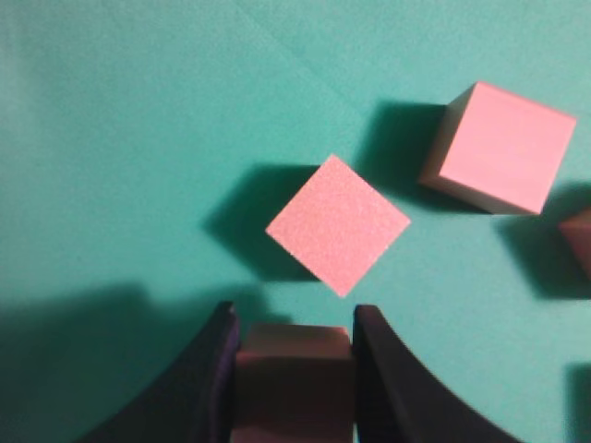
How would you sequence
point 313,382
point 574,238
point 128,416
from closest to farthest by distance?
1. point 128,416
2. point 313,382
3. point 574,238

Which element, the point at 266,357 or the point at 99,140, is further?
the point at 99,140

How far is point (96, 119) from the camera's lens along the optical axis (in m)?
0.170

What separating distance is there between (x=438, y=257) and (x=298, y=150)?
6.2cm

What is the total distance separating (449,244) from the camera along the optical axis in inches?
6.30

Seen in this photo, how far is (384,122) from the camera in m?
0.163

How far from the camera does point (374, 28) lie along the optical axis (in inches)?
6.52

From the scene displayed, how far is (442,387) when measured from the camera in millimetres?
82

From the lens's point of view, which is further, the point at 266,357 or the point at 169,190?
the point at 169,190

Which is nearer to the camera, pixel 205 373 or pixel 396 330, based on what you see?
pixel 205 373

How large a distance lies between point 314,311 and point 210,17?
4.53 inches

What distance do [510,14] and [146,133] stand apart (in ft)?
0.453

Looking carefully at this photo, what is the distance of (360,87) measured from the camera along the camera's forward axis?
165mm

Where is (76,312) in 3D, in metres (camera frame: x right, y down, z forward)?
(-0.080, 0.039, 0.165)

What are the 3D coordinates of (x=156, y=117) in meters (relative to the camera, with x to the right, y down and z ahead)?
(-0.052, -0.032, 0.168)

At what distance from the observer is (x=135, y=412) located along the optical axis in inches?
2.81

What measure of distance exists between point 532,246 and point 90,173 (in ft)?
0.524

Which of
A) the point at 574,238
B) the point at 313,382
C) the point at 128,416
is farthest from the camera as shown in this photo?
the point at 574,238

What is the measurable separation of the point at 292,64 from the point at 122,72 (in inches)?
2.51

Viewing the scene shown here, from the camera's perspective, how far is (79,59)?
17.2 cm

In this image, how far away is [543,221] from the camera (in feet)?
0.520

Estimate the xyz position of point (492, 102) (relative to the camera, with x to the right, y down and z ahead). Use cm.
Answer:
(5.6, -2.9, 13.2)

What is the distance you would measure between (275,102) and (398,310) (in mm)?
87
